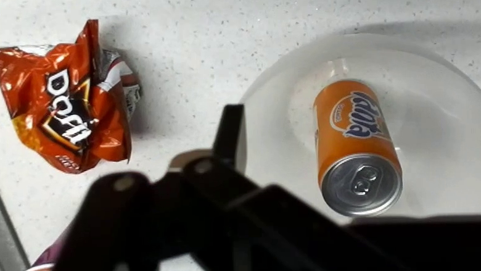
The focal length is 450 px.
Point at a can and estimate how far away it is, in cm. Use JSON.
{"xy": [359, 165], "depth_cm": 29.3}
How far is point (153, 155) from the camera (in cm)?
42.2
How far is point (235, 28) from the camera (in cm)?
36.6
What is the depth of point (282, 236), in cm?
8.2
